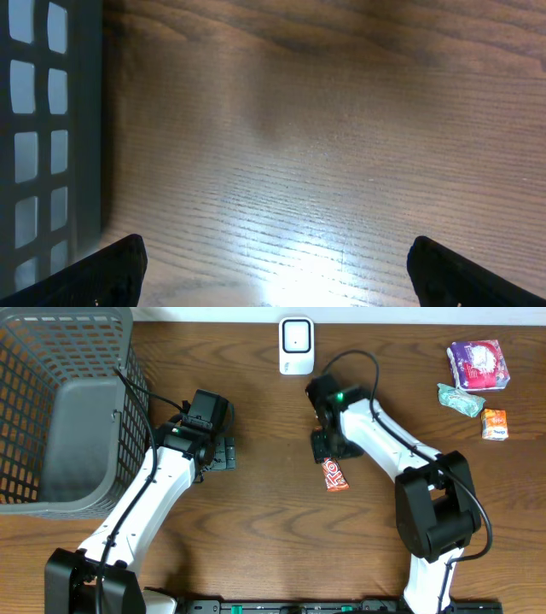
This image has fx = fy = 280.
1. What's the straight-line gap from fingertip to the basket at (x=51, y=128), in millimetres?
155
